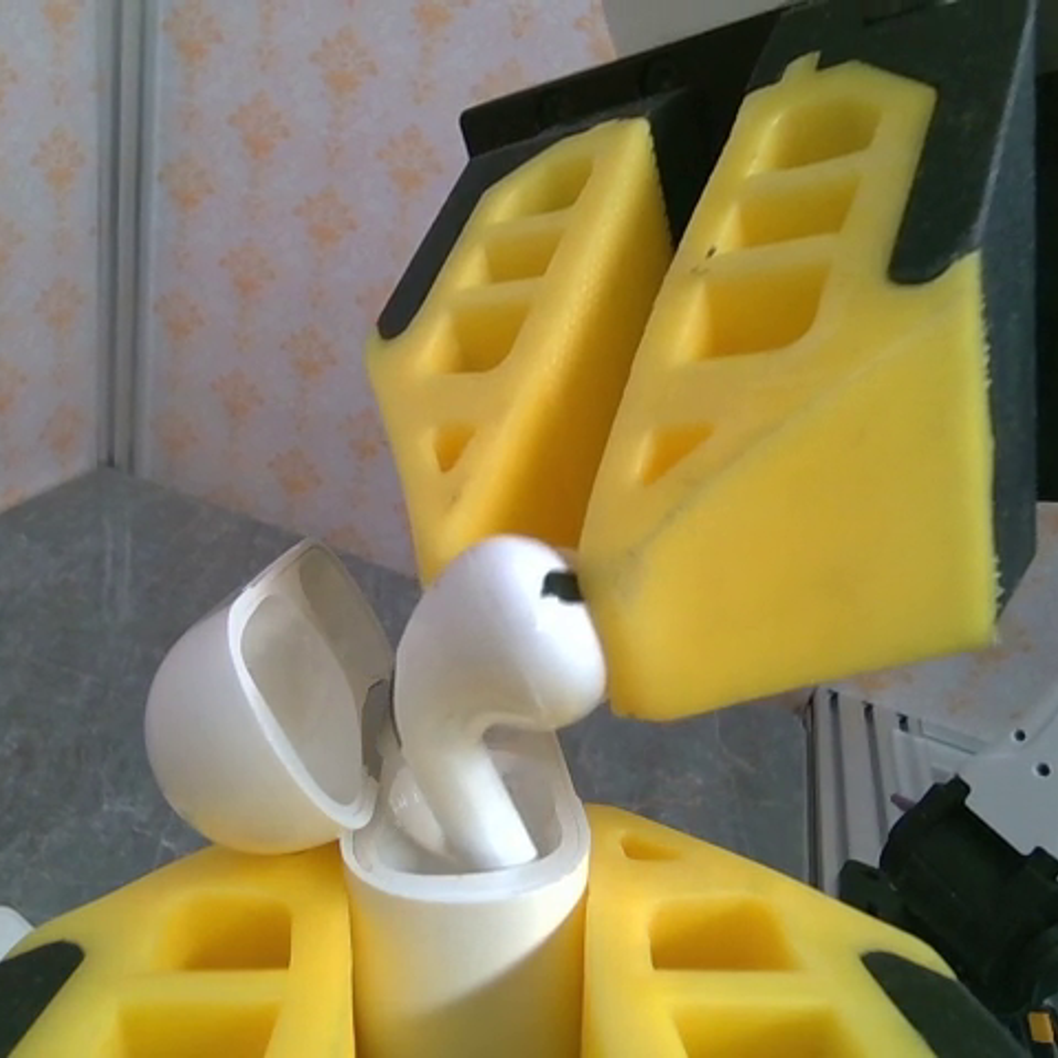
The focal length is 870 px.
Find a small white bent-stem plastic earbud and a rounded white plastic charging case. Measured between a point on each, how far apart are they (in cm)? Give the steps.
Small white bent-stem plastic earbud: pixel (501, 662), depth ≈ 6.0 cm
Rounded white plastic charging case: pixel (463, 926), depth ≈ 6.5 cm
Gap across the image ≈ 2.1 cm
Depth gap = 6.5 - 6.0 = 0.5 cm
Total distance = √(gap across the image² + depth gap²) = √(2.1² + 0.5²) = 2.2 cm
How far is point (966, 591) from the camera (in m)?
0.069
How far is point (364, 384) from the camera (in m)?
0.804
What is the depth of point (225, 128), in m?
0.755
